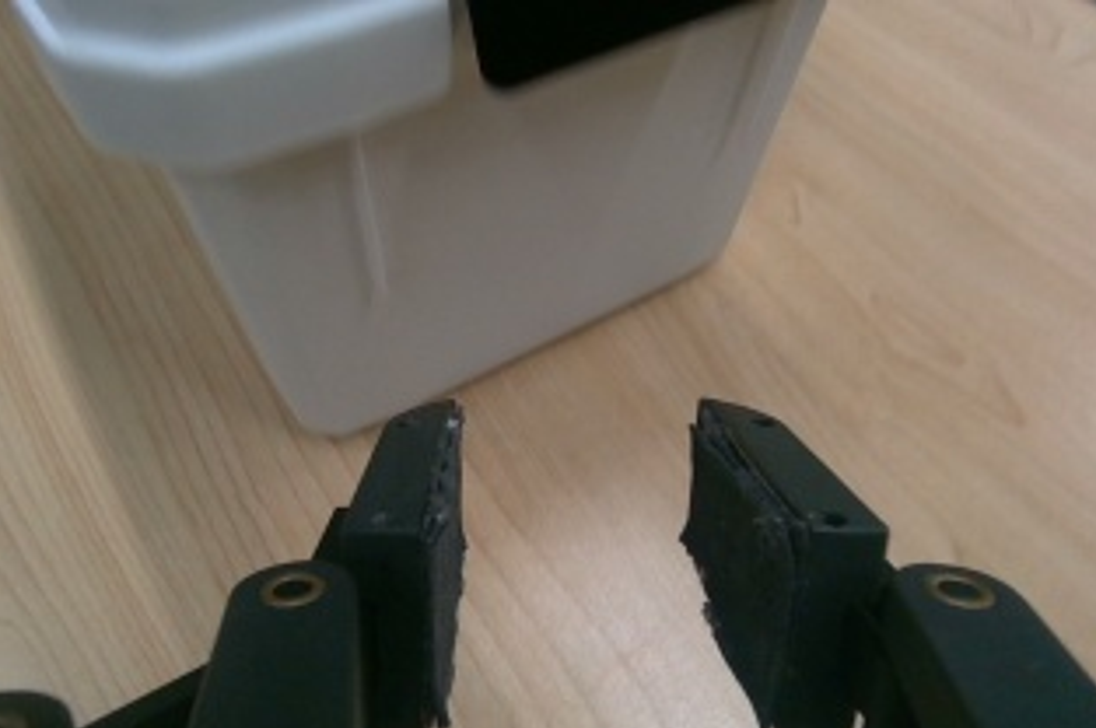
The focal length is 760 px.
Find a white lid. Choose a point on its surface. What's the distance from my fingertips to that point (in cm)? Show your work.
Where the fingertips would meet: at (573, 463), depth ≈ 11.2 cm
White lid: at (201, 82), depth ≈ 10.8 cm
Ahead = object depth - fingertip depth = 10.8 - 11.2 = -0.4 cm
Right of the fingertips ≈ -5.3 cm
Down from the fingertips ≈ -5.5 cm
Total distance = sqrt(ahead^2 + right^2 + down^2) = sqrt((-0.4)^2 + (-5.3)^2 + (-5.5)^2) = 7.6 cm
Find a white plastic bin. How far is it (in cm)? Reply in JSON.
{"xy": [435, 218], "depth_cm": 16.2}
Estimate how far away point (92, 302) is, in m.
0.253
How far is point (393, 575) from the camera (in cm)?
7.5
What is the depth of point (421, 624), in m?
0.076
